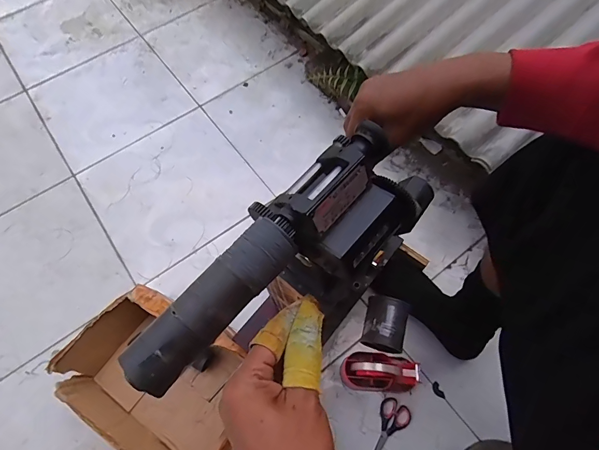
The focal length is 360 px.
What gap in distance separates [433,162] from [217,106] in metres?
0.63

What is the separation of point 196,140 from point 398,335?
83.7cm

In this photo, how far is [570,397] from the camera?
422 mm

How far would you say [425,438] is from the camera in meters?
0.71

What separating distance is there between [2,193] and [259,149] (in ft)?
2.23

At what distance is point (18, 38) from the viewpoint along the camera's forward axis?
3.849ft

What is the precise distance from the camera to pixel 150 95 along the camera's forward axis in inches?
42.59

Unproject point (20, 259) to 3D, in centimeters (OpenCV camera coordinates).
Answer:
(-67.0, 8.4, 86.6)

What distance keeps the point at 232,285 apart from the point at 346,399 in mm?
592

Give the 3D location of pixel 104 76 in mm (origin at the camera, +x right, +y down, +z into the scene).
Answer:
(-598, -455, 1105)

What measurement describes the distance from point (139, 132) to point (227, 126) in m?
0.25

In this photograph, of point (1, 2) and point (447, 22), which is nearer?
point (447, 22)

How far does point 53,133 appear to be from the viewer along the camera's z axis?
3.350 ft

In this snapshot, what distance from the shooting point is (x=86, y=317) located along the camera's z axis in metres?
0.81

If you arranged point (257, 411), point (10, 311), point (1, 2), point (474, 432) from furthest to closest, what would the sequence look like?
point (1, 2) → point (10, 311) → point (474, 432) → point (257, 411)

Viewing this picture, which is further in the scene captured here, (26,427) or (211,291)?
(26,427)

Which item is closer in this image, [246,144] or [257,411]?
[257,411]

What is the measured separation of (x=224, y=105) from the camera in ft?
3.47

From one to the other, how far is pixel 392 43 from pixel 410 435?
853mm

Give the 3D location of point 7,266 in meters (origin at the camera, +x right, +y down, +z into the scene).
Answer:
(-0.694, 0.099, 0.858)

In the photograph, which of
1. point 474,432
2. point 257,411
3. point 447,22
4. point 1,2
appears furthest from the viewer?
point 1,2

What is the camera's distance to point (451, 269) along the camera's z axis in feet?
2.81

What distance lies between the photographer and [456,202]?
3.067 feet
